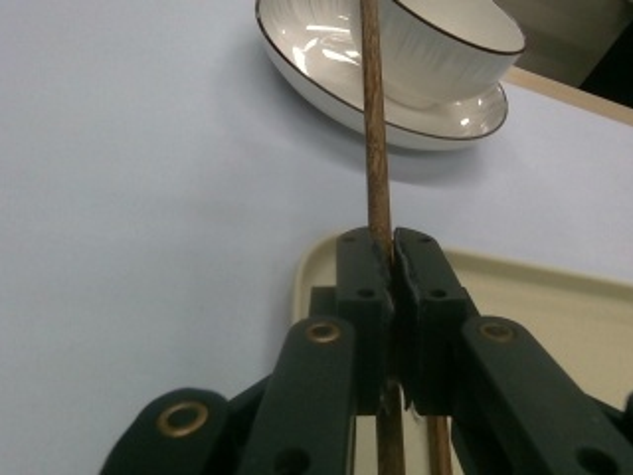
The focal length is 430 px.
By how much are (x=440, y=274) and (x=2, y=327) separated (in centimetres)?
13.7

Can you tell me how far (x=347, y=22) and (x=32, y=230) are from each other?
0.863 ft

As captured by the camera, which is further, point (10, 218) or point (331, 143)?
point (331, 143)

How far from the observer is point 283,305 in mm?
175

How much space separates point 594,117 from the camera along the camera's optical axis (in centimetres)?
40.8

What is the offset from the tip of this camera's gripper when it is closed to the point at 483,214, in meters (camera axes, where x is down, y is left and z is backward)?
(-0.020, -0.085, -0.143)

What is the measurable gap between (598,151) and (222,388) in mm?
375

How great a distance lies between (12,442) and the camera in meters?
0.122

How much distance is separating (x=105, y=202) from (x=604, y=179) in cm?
35.7

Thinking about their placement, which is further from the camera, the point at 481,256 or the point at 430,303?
the point at 481,256

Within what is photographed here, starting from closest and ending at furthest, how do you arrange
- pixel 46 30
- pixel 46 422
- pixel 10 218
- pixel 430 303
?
pixel 430 303 → pixel 46 422 → pixel 10 218 → pixel 46 30

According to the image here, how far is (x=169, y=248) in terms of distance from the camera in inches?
6.89

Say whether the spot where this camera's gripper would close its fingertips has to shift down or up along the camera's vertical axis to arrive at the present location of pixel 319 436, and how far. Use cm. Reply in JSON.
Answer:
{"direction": "down", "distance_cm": 1.6}

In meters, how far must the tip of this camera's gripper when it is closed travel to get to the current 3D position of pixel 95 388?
0.097

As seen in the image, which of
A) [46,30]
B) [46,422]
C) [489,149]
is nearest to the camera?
[46,422]

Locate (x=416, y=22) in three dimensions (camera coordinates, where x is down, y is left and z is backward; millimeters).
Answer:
(-115, -54, -225)

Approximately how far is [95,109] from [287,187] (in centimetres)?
9.8

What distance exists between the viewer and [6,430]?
0.123 m

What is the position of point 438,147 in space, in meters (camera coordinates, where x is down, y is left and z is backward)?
(-0.053, -0.072, -0.248)

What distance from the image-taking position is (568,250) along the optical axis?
259 millimetres

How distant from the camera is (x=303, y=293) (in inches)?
6.72

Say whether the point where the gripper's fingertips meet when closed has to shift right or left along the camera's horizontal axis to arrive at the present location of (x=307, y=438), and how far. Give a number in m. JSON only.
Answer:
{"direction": "left", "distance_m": 0.018}

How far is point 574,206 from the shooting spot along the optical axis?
293mm

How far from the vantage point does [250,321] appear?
16.6 cm

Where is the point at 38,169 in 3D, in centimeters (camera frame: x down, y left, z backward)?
(-2.8, 11.3, -18.0)

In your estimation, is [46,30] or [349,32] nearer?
[46,30]

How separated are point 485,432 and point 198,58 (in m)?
0.261
